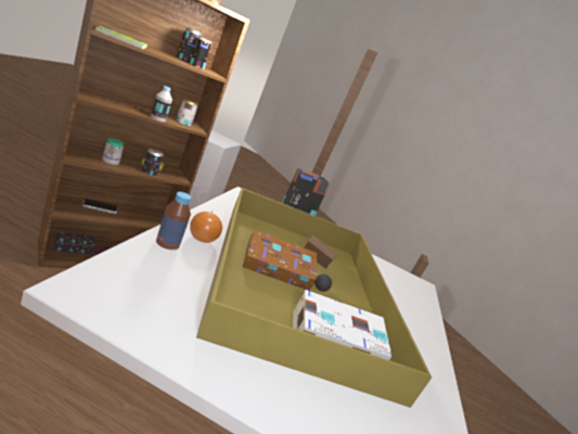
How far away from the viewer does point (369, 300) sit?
1.019 meters

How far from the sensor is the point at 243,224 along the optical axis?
1136 mm

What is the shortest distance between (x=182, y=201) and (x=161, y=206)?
1469 millimetres

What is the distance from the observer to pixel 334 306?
2.526 ft

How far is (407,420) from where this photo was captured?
0.684m

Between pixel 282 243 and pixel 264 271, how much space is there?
9.2 centimetres

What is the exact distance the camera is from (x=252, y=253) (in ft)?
2.965

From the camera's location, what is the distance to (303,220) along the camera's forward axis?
122.1cm

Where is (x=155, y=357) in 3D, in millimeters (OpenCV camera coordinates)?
(-196, 206, 579)

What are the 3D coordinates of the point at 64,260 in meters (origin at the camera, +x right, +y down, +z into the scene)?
(-1.094, 0.214, 1.909)

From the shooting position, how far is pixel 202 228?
35.70 inches

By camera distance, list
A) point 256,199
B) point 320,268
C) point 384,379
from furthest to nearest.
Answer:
1. point 256,199
2. point 320,268
3. point 384,379

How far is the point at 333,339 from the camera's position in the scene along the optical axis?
70.5 cm

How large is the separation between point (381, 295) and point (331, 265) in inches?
7.79

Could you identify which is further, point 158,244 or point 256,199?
point 256,199

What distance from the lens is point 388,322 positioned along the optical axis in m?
0.886

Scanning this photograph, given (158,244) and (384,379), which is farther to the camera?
(158,244)

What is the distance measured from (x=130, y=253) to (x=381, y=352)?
51.3cm

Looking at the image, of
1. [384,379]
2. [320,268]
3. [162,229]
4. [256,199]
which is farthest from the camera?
[256,199]

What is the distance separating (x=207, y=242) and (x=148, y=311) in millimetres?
295

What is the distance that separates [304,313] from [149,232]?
1.316ft

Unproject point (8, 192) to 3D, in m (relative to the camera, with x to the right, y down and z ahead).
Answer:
(-1.623, -0.141, 2.254)
